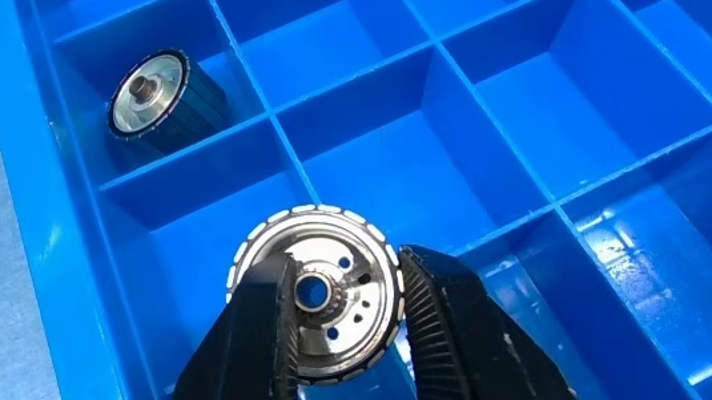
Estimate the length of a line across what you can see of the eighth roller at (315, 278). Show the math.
Actual size ~ 3.6 cm
Endpoints: (266, 221), (382, 354)
Size in pixels = sqrt((382 - 266)**2 + (354 - 221)**2) = 176 px
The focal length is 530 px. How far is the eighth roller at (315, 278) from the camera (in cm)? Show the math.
Depth = focal length * actual size / size in pixels = 530 * 3.6 / 176 = 10.8 cm
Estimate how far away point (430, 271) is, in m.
0.086
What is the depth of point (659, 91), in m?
0.150
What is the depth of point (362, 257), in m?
0.107
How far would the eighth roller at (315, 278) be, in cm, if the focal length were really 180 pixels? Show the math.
Depth = focal length * actual size / size in pixels = 180 * 3.6 / 176 = 3.7 cm
